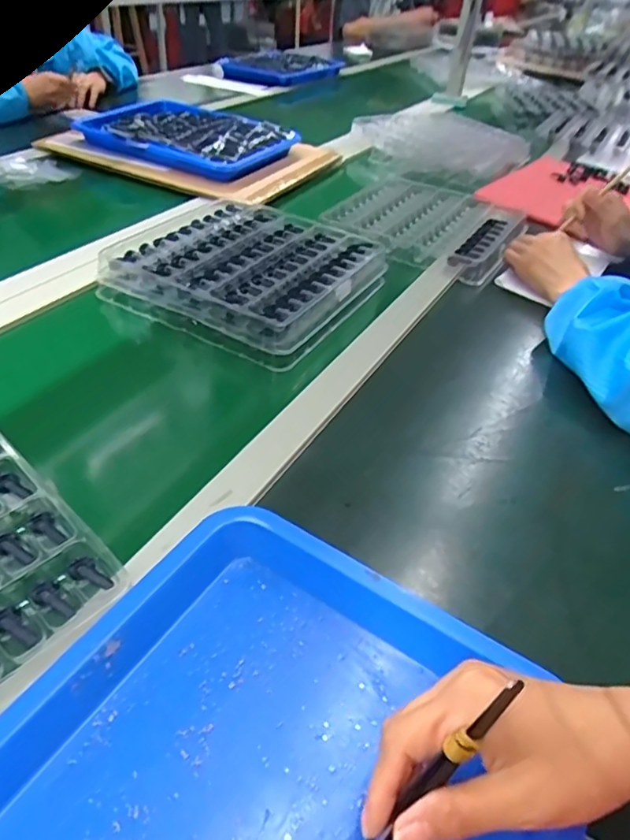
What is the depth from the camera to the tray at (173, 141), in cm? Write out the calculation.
Edges: (86, 117), (280, 159)
Real size across the line of sight ≈ 35.1 cm
Apparent size = √((280 - 86)² + (159 - 117)²) = 198 px
Focal length ≈ 570 px
Distance = focal length · real size / apparent size = 570 · 35.1 / 198 = 101.0 cm
